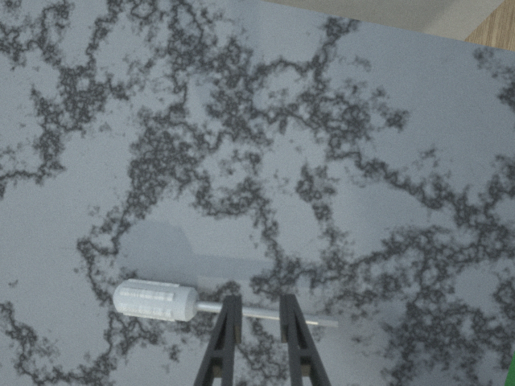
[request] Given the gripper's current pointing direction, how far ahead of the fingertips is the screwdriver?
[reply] Roughly 2.1cm.
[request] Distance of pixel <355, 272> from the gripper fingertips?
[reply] Roughly 6.2cm.
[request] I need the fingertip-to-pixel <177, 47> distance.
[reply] Roughly 14.6cm.
